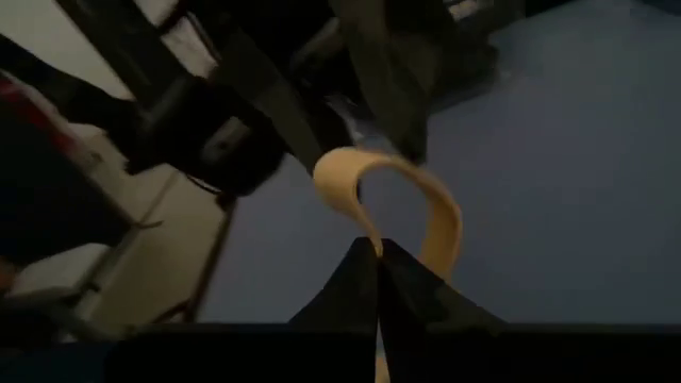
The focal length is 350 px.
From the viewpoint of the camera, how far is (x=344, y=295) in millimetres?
68

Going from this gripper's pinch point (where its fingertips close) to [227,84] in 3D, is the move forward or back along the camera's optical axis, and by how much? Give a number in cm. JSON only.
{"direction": "forward", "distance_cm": 3.1}

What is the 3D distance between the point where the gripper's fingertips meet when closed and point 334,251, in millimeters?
153

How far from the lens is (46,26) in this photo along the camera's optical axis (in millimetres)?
2712

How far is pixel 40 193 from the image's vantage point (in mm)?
1844

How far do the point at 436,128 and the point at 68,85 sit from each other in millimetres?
523

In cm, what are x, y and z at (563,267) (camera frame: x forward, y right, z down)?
(18.0, 11.5, 3.9)

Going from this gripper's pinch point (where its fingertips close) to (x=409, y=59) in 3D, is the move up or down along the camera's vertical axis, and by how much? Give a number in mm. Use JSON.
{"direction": "up", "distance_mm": 71}

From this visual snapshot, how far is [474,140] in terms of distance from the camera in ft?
0.963

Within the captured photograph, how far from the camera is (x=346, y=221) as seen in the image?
28.0cm

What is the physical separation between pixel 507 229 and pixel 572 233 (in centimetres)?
3.5

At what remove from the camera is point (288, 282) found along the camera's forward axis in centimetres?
25.3

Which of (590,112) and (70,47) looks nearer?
(590,112)

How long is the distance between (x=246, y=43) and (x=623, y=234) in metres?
0.209

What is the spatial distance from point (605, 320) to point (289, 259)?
0.653 ft

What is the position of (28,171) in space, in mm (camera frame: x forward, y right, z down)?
(1841, -1695, -119)

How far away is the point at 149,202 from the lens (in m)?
2.638

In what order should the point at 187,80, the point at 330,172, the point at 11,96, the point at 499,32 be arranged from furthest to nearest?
1. the point at 11,96
2. the point at 499,32
3. the point at 187,80
4. the point at 330,172

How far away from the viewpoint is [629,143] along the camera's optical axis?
226 mm

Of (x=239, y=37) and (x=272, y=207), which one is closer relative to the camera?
(x=239, y=37)

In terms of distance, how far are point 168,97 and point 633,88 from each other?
1.062ft

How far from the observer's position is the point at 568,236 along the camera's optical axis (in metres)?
0.193

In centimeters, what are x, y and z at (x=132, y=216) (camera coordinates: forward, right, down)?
(246.1, -151.2, 16.1)

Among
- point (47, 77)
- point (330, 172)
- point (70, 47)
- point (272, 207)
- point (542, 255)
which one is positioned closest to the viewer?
point (330, 172)

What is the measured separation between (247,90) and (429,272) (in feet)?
0.326

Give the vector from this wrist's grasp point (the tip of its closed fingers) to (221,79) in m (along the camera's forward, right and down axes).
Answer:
(0.031, -0.060, -0.065)

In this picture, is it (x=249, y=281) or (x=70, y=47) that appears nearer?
(x=249, y=281)
